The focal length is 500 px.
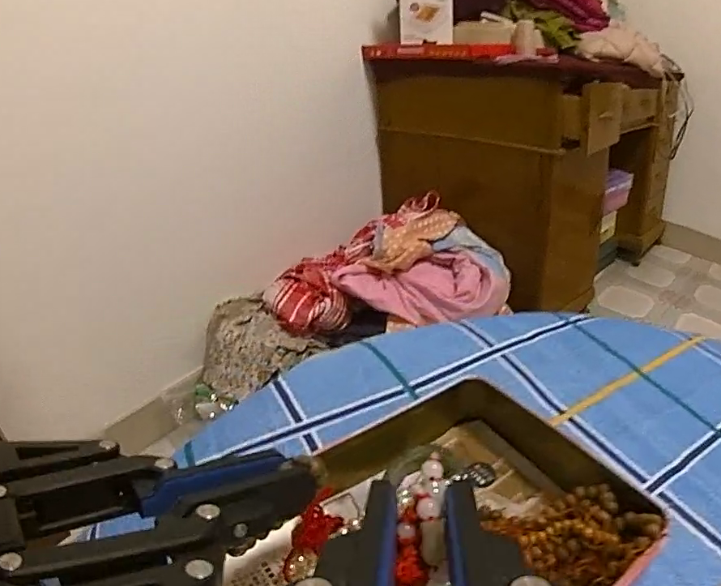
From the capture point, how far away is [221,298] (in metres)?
1.243

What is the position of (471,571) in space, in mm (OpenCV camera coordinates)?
(19, 49, 76)

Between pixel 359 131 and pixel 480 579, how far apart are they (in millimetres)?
1397

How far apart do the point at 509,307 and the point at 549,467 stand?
1112mm

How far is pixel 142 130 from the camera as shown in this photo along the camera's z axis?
96.6cm

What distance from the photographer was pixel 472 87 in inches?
44.26

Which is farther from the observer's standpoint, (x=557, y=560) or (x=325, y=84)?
(x=325, y=84)

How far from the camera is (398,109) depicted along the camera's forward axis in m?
1.326

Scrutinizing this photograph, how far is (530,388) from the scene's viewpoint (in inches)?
12.78

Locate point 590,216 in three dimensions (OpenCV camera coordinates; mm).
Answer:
(618, -225, 1249)

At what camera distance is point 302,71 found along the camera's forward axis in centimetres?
118.2

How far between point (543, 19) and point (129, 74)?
1085 mm

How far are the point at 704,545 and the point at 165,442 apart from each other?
1200 mm

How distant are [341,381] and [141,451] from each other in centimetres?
102.8

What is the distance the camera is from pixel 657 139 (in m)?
1.539

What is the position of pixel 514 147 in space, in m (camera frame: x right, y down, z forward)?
(0.352, -0.355, 1.106)

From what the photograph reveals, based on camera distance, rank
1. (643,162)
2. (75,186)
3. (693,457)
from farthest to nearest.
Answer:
(643,162)
(75,186)
(693,457)

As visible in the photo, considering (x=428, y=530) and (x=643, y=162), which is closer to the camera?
(x=428, y=530)

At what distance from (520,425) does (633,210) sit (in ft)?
5.732

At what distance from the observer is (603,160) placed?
1187mm

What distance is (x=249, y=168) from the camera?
118.2cm

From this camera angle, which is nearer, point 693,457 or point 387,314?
point 693,457

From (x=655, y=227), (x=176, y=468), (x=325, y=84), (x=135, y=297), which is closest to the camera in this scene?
(x=176, y=468)
